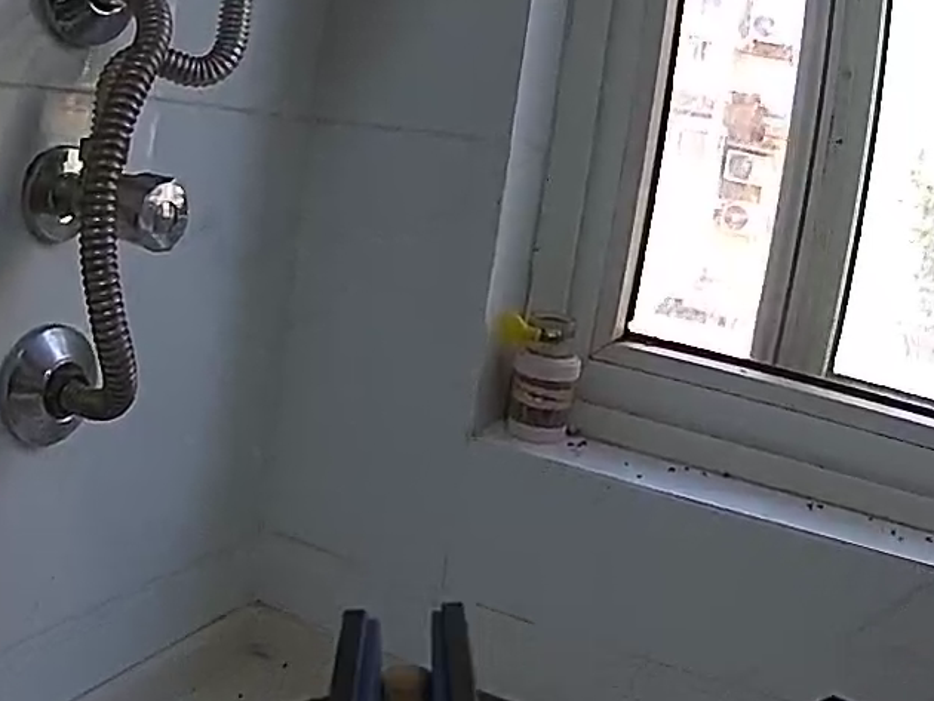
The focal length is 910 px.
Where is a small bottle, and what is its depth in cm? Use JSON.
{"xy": [547, 368], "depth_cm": 58.0}
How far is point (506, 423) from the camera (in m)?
0.607
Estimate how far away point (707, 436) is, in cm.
58.4
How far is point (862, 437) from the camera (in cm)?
53.9
